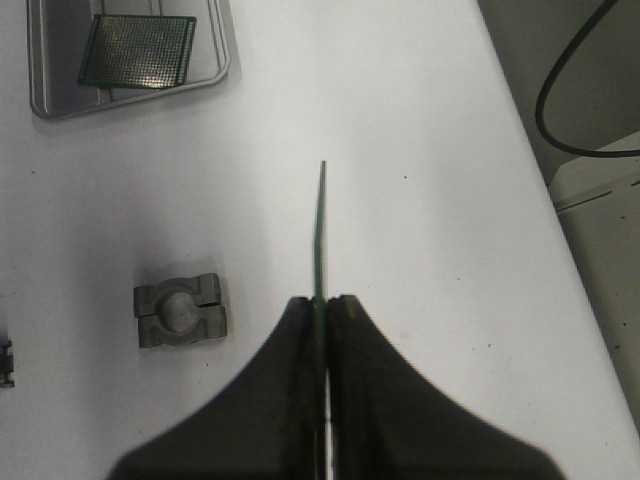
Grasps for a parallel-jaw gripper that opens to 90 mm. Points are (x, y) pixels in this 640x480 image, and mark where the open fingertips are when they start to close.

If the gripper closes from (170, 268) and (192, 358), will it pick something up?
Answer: Yes

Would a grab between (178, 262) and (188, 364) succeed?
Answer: Yes

